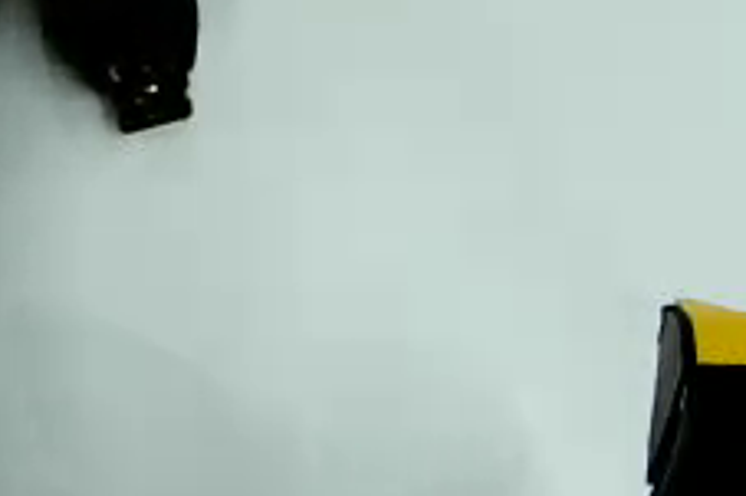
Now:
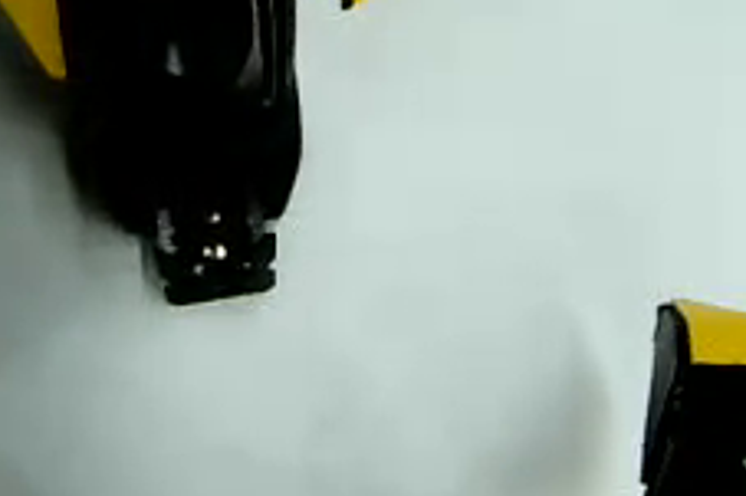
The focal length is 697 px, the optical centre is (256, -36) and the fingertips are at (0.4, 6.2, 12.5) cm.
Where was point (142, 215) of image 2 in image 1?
[96, 69]
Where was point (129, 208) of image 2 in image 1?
[86, 67]
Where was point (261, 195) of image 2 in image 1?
[175, 52]
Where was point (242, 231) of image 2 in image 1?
[166, 74]
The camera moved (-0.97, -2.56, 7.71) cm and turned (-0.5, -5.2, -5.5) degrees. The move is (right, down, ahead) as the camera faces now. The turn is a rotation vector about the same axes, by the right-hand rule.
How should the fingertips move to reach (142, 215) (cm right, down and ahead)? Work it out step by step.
Same point in image 1: (96, 69)
Lens distortion: large, but it mostly cancels out here
Without the rotation = (96, 69) rotated by (0.5, 5.2, 5.5) degrees = (153, 49)
Parallax in y = 49 - 215 = -166 px
Pixels from centre = 49 - (-36) = 85 px
Depth = (focal length × move down - pixels from centre × move ahead) / parallax = (697 × (-2.56) - 85 × 7.71) / (-166) = (-1784.32 - 655.35) / (-166) = -2439.67 / (-166) = 14.7 cm
Right of the camera ≈ -2.5 cm
Down from the camera ≈ 5.6 cm
From the fingertips = (right, down, depth) - fingertips = (-2.5, 5.6, 14.7) - (0.4, 6.2, 12.5) = (-2.9, -0.6, 2.2) cm
Is that point where the fingertips would close? no
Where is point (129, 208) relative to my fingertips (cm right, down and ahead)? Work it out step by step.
Same point in image 1: (86, 67)
Lens distortion: large, but it mostly cancels out here
Without the rotation = (86, 67) rotated by (0.5, 5.2, 5.5) degrees = (143, 46)
Parallax in y = 46 - 208 = -162 px
Pixels from centre = 46 - (-36) = 82 px
Depth = (focal length × move down - pixels from centre × move ahead) / parallax = (697 × (-2.56) - 82 × 7.71) / (-162) = (-1784.32 - 632.22) / (-162) = -2416.54 / (-162) = 14.9 cm
Right of the camera ≈ -2.9 cm
Down from the camera ≈ 5.5 cm
From the fingertips = (right, down, depth) - fingertips = (-2.9, 5.5, 14.9) - (0.4, 6.2, 12.5) = (-3.3, -0.7, 2.4) cm
Is that point where the fingertips would close? no
